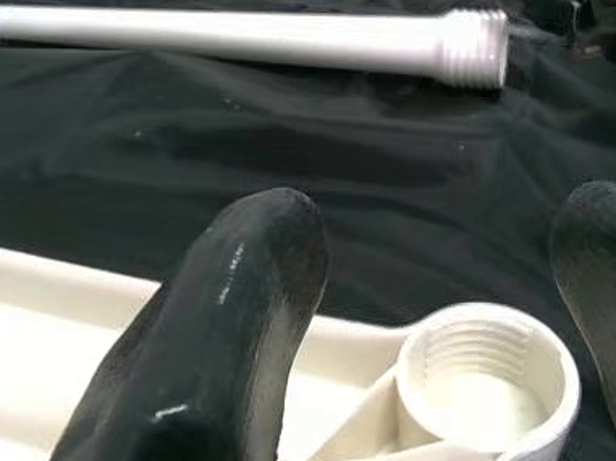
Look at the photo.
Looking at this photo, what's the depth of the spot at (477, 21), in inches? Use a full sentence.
The spot at (477, 21) has a depth from the camera of 15.0in.
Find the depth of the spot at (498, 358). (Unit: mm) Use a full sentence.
The spot at (498, 358) is at a depth of 209mm.
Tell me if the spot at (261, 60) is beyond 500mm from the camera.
No
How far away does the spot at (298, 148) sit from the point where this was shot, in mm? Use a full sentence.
Seen from the camera, the spot at (298, 148) lies at a depth of 338mm.
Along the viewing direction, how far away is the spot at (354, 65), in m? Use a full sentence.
Looking through the camera, the spot at (354, 65) is about 0.402m away.
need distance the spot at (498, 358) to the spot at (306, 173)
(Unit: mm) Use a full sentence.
In the real scene, the spot at (498, 358) and the spot at (306, 173) are separated by 149mm, point to point.
